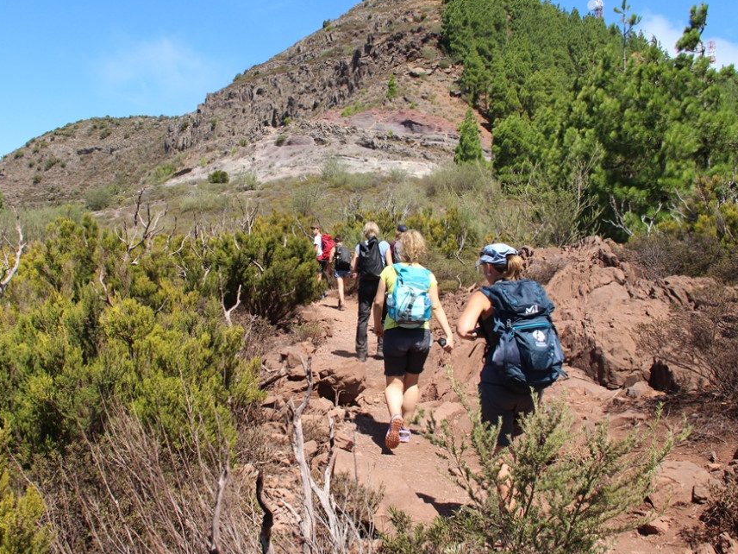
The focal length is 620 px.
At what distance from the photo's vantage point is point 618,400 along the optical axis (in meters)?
5.11

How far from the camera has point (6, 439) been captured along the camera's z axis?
2976 millimetres

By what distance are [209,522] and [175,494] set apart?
1.70ft

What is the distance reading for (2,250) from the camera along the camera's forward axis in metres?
7.41

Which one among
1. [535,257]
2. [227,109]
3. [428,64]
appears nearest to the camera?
[535,257]

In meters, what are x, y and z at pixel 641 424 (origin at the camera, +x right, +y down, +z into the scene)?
(1.94, 1.04, 4.50)

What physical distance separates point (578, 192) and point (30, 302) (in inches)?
430

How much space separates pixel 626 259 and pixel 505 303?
20.8ft

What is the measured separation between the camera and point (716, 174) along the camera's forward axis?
43.9 ft

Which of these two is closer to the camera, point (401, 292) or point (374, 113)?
point (401, 292)

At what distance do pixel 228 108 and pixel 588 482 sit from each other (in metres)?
76.6

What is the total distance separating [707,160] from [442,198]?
11.9m

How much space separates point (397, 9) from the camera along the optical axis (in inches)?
2995

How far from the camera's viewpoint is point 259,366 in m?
4.51

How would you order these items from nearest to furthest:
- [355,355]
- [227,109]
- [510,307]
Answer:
[510,307]
[355,355]
[227,109]

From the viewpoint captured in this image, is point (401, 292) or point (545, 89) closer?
point (401, 292)

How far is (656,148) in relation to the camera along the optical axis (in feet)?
47.4

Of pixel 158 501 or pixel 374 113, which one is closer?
pixel 158 501

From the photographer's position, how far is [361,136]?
48.2 m

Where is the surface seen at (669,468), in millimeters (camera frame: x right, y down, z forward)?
(1737, 1103, 3663)

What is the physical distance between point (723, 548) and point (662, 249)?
6617mm

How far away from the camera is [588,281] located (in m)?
7.96

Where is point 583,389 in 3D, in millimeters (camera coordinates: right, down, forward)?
(1929, 1011, 5668)
